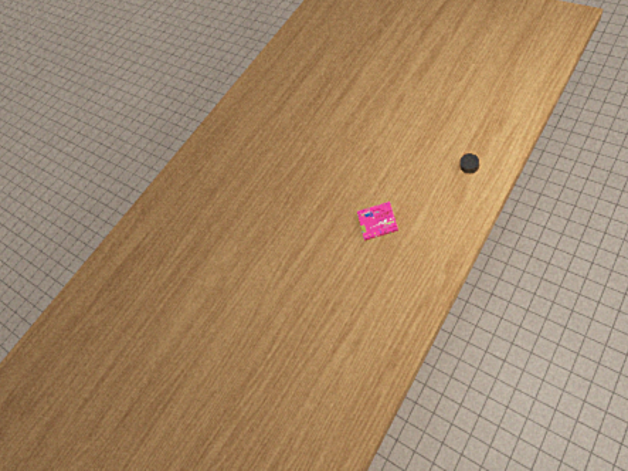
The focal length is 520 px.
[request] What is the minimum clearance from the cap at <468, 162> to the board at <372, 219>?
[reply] 15.2 cm
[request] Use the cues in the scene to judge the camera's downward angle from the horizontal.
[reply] 58°
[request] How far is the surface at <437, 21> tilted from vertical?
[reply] 90°
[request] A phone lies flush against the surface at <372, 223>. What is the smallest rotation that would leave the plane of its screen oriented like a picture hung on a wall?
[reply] 84°
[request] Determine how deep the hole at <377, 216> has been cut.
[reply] 0.4 cm
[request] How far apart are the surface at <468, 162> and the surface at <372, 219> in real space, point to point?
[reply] 21.3 cm
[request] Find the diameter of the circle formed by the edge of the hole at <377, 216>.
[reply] 3.1 cm
